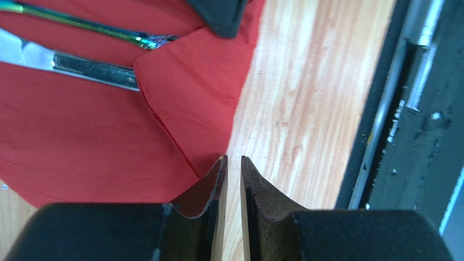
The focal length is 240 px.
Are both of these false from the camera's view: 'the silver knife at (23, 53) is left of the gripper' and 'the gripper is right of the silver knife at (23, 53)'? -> no
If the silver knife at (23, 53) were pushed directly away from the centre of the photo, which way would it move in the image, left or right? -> left
